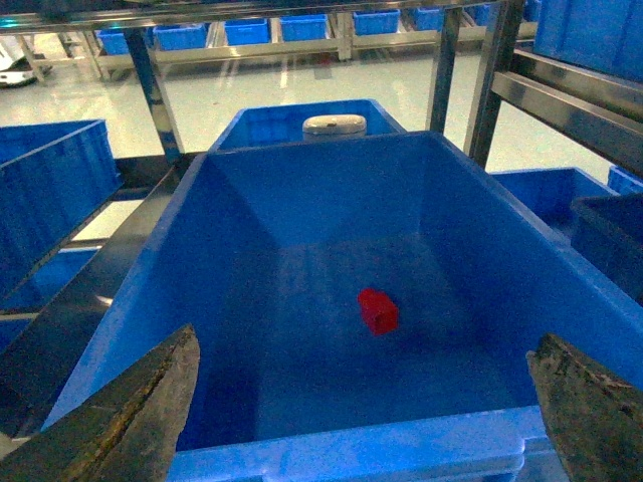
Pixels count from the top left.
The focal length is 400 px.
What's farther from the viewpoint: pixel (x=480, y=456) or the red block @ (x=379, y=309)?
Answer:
The red block @ (x=379, y=309).
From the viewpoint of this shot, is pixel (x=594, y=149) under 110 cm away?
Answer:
Yes.
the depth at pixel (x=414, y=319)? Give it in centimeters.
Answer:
That's 50.8 cm.
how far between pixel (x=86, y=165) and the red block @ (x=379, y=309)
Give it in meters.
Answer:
Just about 0.777 m.
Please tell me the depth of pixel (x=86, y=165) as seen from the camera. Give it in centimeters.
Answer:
That's 89.7 cm.
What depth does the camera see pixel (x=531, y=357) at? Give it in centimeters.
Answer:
10.0 cm, roughly.
